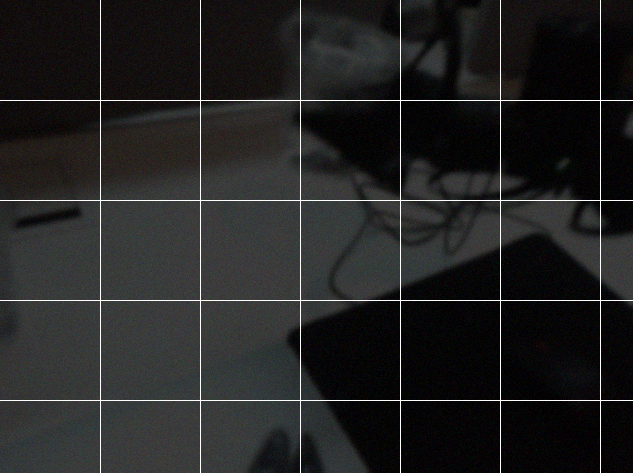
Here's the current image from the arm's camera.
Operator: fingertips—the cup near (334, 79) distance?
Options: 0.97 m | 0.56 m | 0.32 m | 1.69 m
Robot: 0.32 m
